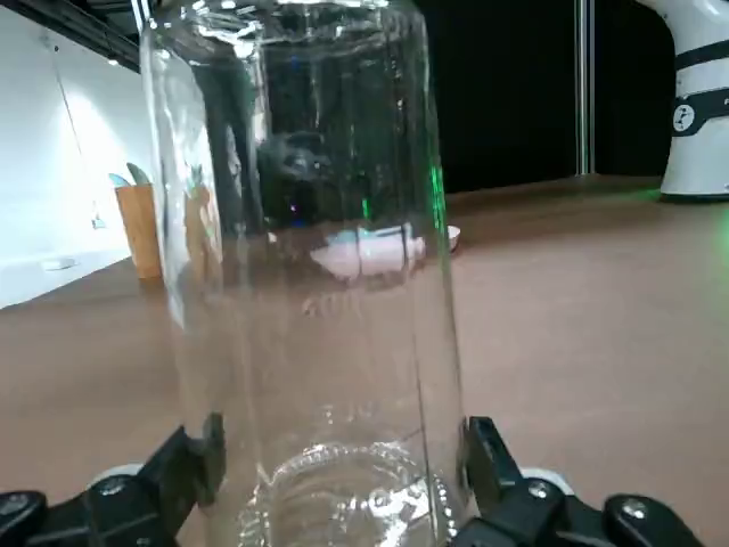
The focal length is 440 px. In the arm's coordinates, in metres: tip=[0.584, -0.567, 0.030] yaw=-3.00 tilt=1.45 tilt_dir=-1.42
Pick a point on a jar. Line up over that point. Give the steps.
Jar: at (301, 261)
Where the gripper would land: (356, 494)
Error right in the picture ≈ 0.000 m
Error up in the picture ≈ -0.025 m (measured in the arm's xy plane; from this camera angle, the point appears above the landing spot)
Picture right, in the arm's axes = (cos(yaw), sin(yaw)) = (cos(-3.00), sin(-3.00)) = (-0.990, -0.141)
Picture up, in the arm's axes = (-sin(yaw), cos(yaw)) = (0.141, -0.990)
Move = error right × picture right + error up × picture up = 0.000 × (-0.990, -0.141) + (-0.025) × (0.141, -0.990) = (-0.004, 0.025) m
Goal = tip + move = (0.584, -0.567) + (-0.004, 0.025) = (0.580, -0.542) m
Distance to move = √((-0.004)² + 0.025²) = 0.025 m
Lined up already (within 0.02 m)? 0.025 ≥ 0.02, so no
